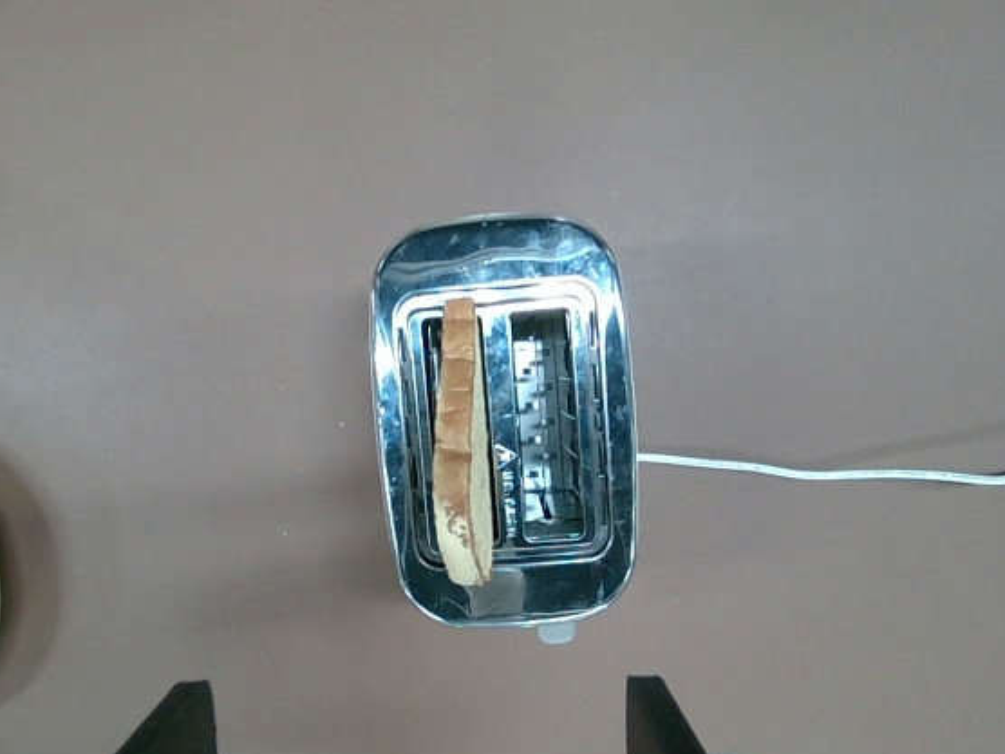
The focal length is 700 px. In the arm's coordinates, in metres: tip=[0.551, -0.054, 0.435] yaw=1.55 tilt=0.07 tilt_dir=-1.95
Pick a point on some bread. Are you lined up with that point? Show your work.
Bread: pixel (460, 471)
Where the gripper would land: (466, 528)
Error right in the image ~ -0.004 m
Error up in the image ~ 0.028 m
Image right, in the arm's axes = (cos(yaw), sin(yaw)) = (cos(1.55), sin(1.55)) = (0.021, 1.000)
Image up, in the arm's axes = (-sin(yaw), cos(yaw)) = (-1.000, 0.021)
Move = error right * image right + error up * image up = -0.004 * (0.021, 1.000) + 0.028 * (-1.000, 0.021) = (-0.028, -0.003) m
Target = tip + move = (0.551, -0.054) + (-0.028, -0.003) = (0.523, -0.057) m
Length of the move = sqrt((-0.028)**2 + (-0.003)**2) = 0.028 m
Lined up (within 0.02 m)? 0.028 >= 0.02, so no
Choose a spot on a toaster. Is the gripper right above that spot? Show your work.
Toaster: pixel (541, 275)
Where the gripper would land: (466, 528)
Error right in the image ~ 0.040 m
Error up in the image ~ 0.130 m
Image right, in the arm's axes = (cos(yaw), sin(yaw)) = (cos(1.55), sin(1.55)) = (0.021, 1.000)
Image up, in the arm's axes = (-sin(yaw), cos(yaw)) = (-1.000, 0.021)
Move = error right * image right + error up * image up = 0.040 * (0.021, 1.000) + 0.130 * (-1.000, 0.021) = (-0.129, 0.043) m
Target = tip + move = (0.551, -0.054) + (-0.129, 0.043) = (0.422, -0.011) m
Length of the move = sqrt((-0.129)**2 + 0.043**2) = 0.136 m
Lined up (within 0.02 m)? 0.136 >= 0.02, so no
